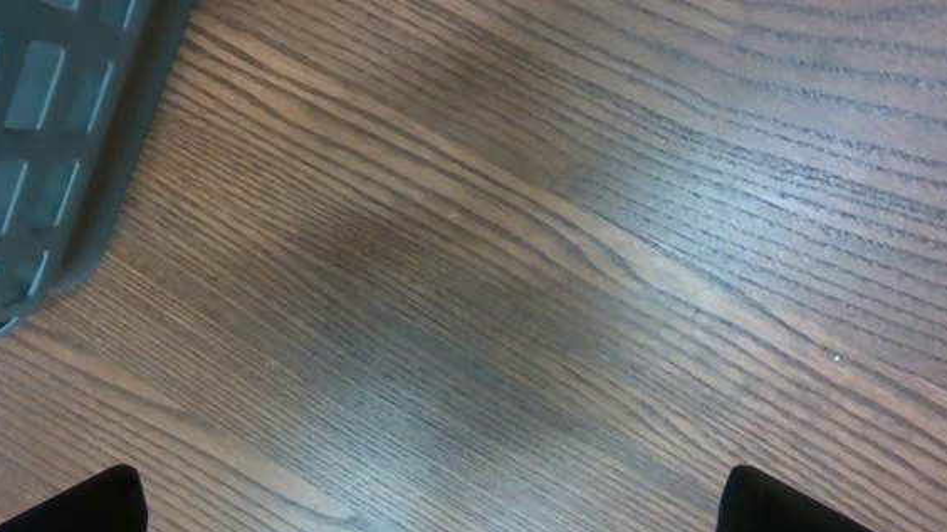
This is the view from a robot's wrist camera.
jaw tips to the grey plastic basket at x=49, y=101 forward along the tool axis (m)	0.103
end effector aim correction toward the grey plastic basket (m; use signs: + is right and up)	-0.113, +0.055
